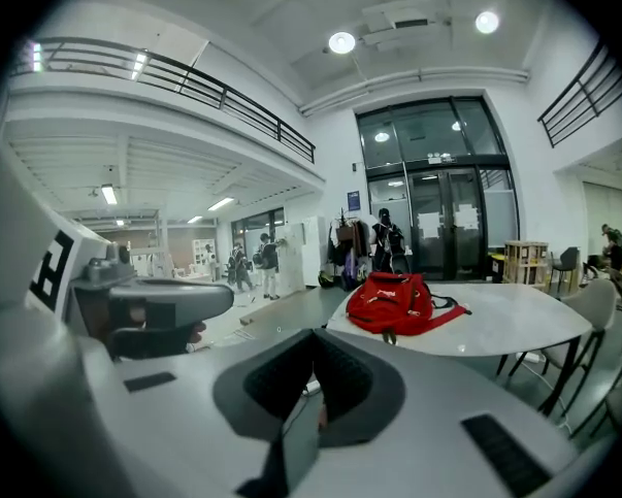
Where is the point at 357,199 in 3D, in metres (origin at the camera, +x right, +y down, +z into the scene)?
(1.073, -1.153, 3.447)

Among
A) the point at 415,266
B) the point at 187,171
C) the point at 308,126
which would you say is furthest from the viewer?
the point at 308,126

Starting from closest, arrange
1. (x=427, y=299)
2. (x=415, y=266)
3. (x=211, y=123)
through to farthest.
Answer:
1. (x=427, y=299)
2. (x=211, y=123)
3. (x=415, y=266)

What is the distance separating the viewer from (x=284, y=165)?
8.715ft

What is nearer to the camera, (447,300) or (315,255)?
(447,300)

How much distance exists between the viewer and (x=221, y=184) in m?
3.003

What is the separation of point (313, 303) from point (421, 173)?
368.3cm

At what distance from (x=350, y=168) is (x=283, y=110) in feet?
7.222

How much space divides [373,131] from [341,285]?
4.011 m

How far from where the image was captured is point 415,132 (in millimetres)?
2848

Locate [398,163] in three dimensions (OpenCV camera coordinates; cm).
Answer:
(204.1, -201.8, 310.5)

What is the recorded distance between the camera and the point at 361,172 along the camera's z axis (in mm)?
3346

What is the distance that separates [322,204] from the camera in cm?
390.9

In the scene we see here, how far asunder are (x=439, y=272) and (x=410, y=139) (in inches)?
126.90

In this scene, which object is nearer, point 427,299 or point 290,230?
point 427,299

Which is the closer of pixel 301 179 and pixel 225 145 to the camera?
pixel 225 145

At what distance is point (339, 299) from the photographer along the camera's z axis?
2676 mm

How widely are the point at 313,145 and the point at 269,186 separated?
1.607 m

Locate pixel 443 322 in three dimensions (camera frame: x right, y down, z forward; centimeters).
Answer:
(50.5, 27.8, 45.2)

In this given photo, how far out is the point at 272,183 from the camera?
12.254ft

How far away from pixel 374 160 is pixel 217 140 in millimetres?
3462

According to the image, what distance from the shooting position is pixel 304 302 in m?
2.908

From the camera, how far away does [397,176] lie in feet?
10.536
